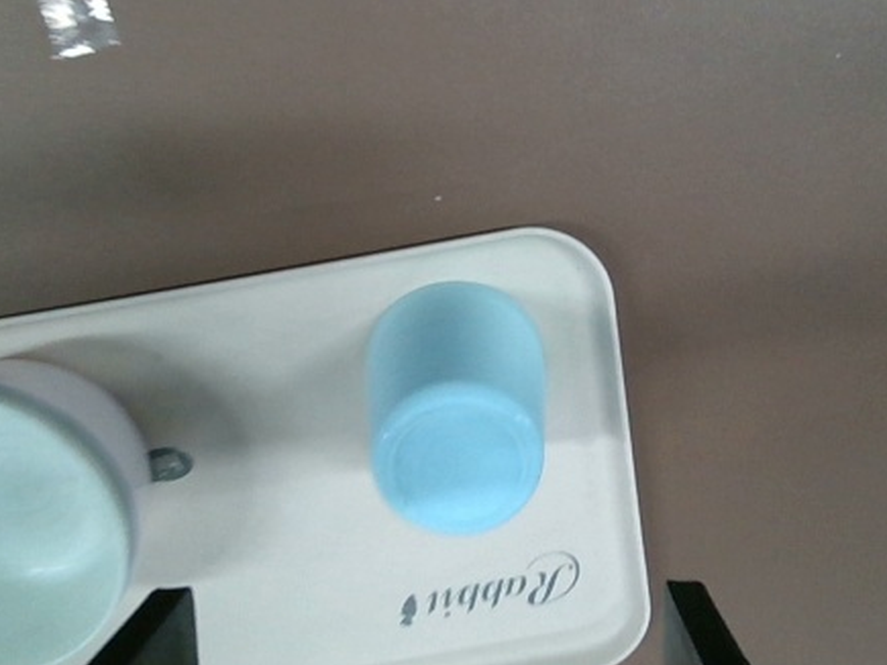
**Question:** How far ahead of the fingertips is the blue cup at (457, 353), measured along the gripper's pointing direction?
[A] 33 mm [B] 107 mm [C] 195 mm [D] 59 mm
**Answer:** B

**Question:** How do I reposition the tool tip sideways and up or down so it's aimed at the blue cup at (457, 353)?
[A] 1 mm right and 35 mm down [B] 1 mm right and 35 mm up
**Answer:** B

